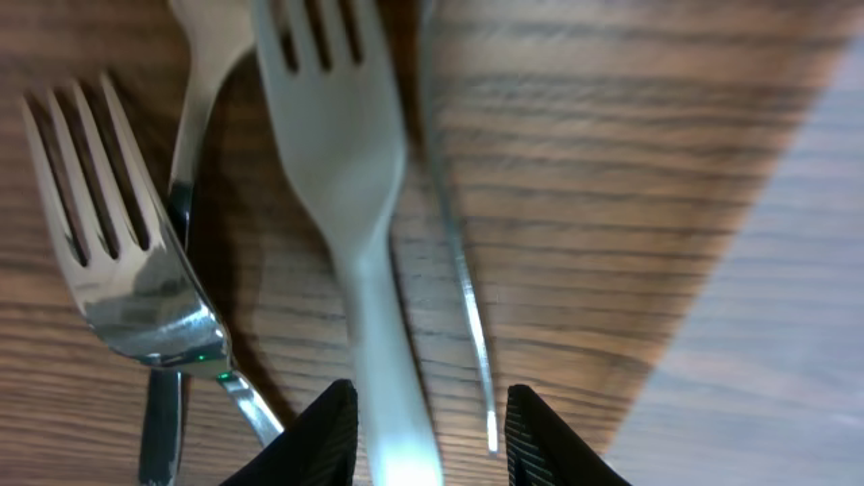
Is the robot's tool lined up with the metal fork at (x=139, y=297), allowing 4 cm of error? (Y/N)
N

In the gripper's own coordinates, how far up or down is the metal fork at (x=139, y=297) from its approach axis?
2.2 cm up

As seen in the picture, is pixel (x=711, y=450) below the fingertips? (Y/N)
Y

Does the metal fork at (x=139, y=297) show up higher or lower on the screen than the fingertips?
higher

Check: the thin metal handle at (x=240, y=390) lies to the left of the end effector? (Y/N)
Y

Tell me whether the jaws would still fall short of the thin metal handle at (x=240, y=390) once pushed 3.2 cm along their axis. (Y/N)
N

